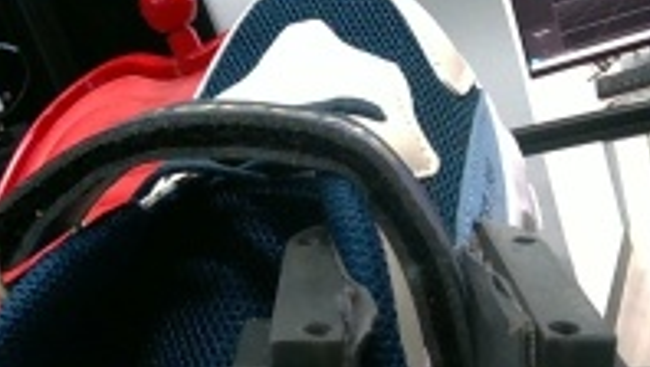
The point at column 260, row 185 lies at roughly 12.6 centimeters from the camera.
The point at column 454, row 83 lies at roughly 15.9 centimeters from the camera.
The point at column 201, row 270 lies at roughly 12.7 centimeters from the camera.
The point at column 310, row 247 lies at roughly 9.7 centimeters from the camera.
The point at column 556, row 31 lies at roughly 157.8 centimeters from the camera.
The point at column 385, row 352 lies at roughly 9.1 centimeters from the camera.
